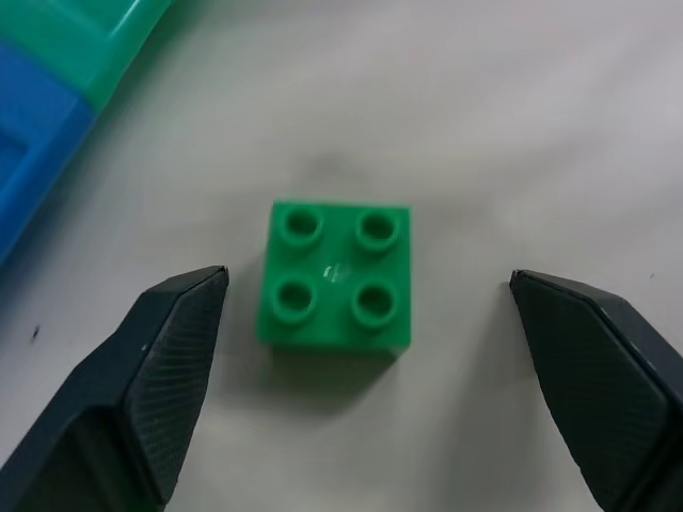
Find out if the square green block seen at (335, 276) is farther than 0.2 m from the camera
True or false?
False
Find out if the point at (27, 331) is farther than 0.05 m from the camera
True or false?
True
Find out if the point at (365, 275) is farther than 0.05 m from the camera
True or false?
True
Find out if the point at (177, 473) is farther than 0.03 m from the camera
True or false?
True
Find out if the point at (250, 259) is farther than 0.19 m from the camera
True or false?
False
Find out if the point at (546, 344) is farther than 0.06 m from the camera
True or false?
True
